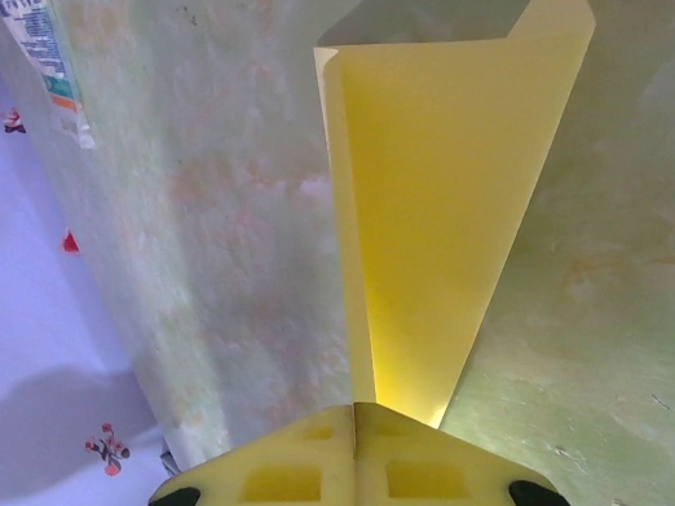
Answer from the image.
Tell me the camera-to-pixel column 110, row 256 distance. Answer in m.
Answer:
0.476
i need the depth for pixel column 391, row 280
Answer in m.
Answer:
0.128
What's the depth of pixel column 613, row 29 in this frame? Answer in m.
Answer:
0.081
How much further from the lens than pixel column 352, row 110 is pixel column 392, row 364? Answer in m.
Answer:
0.031
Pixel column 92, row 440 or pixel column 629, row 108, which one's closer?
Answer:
pixel column 629, row 108
